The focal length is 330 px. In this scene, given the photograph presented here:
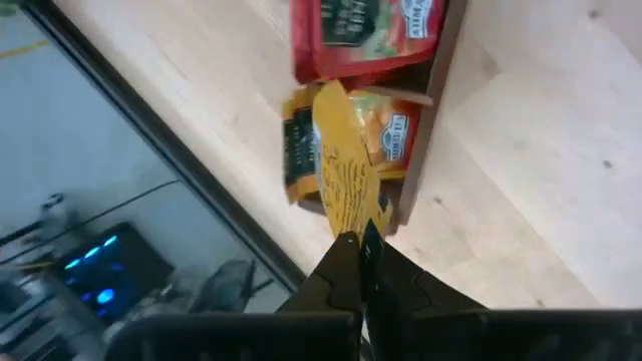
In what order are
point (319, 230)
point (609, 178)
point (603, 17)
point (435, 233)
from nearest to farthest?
point (603, 17) < point (609, 178) < point (435, 233) < point (319, 230)

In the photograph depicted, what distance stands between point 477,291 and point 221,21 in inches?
11.48

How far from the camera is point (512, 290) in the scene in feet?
0.81

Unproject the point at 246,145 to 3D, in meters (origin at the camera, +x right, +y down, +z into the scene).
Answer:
(-0.069, -0.034, 0.291)

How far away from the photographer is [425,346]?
2.00 inches

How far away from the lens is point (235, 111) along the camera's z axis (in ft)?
0.92

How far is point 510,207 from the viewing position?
0.22 metres

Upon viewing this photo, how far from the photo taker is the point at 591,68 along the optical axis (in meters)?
0.17

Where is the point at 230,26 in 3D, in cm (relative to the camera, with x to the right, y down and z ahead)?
(-7.1, -11.9, 24.4)

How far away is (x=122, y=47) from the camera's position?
0.30 m

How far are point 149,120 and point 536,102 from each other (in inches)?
12.53

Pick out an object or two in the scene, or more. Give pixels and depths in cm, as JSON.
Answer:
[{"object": "yellow tea sachet", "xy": [343, 165], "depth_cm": 10.0}]

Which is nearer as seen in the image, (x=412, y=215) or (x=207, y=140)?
(x=412, y=215)

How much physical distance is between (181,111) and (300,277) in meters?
0.20

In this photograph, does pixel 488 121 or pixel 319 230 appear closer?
pixel 488 121

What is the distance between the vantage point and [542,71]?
0.584 ft

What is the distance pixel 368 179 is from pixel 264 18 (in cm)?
19.1

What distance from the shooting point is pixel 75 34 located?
0.31 meters
